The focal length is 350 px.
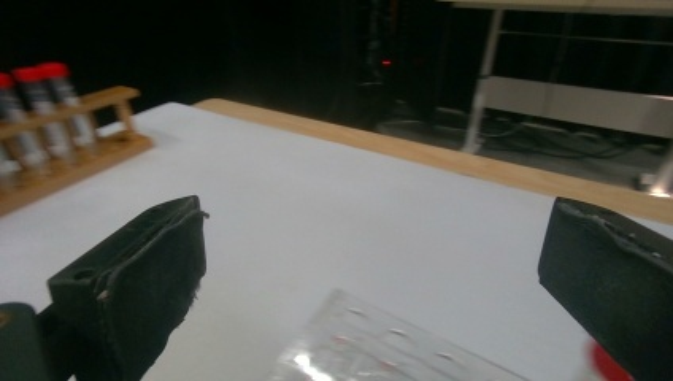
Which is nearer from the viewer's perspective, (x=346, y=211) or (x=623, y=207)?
(x=346, y=211)

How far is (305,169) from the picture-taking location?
44.0 centimetres

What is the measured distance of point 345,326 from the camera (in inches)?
6.75

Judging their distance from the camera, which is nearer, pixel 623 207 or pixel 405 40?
pixel 623 207

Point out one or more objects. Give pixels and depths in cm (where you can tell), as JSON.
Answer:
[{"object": "red cap", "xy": [603, 365]}, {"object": "tray", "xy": [381, 343], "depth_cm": 16.4}]

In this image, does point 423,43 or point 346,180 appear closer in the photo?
point 346,180

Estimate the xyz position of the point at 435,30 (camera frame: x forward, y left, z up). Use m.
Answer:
(1.560, -0.452, 0.722)

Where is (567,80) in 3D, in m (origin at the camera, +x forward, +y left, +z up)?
(1.669, -1.128, 0.535)

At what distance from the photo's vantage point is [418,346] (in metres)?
0.16

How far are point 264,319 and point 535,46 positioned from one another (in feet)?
6.13

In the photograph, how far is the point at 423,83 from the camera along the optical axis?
177.2 centimetres

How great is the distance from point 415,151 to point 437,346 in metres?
0.38

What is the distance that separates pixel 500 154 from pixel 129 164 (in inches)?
66.00

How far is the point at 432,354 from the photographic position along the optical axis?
0.16m

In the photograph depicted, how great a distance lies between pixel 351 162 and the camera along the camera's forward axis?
450mm

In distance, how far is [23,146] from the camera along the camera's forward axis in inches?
15.20

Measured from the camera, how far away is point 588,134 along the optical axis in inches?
72.42

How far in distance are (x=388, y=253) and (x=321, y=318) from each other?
148 mm
